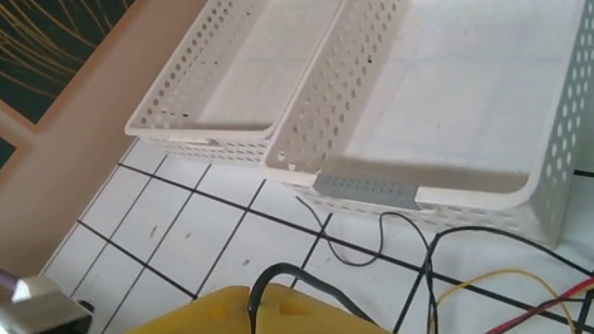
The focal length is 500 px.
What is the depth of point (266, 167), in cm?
40.0
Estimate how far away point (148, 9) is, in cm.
84.6
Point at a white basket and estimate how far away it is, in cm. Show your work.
Pixel: (437, 108)
Edge pixels: (340, 14), (593, 68)
Size in the image = √((593 - 340)² + (68 - 14)²) = 259 px
Real size ≈ 21.2 cm
Distance = focal length · real size / size in the image = 500 · 21.2 / 259 = 40.9 cm
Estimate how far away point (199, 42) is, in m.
0.69
